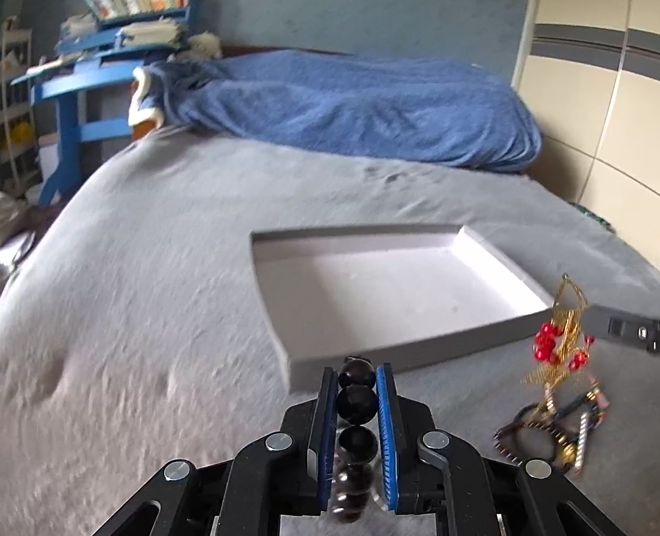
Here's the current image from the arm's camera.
The distance from the surface at (106,362) to the surface at (192,58) is 62.6 in.
The surface at (629,168) appears at a camera distance of 38.7 in.
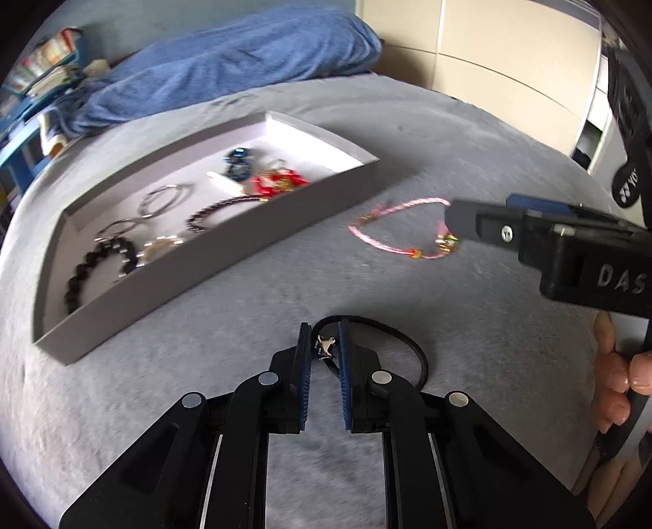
The distance from the surface at (402,385) to the surface at (291,99) is 23.0 in.
The surface at (402,385) appears at a camera distance of 2.9 in.
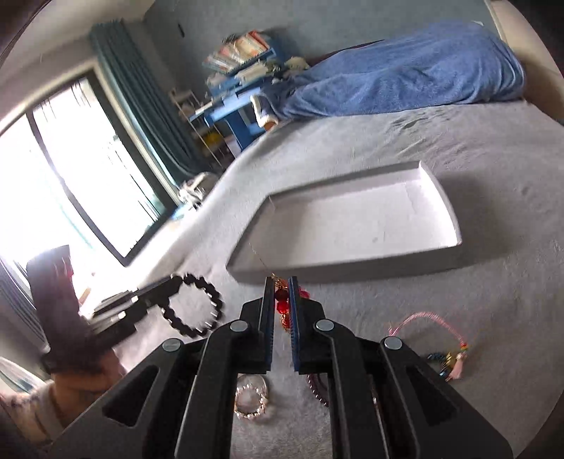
The distance from the surface at (277,390) to the surface at (189,143) is 88.1 in.
The surface at (168,113) appears at a camera distance of 66.5 in.
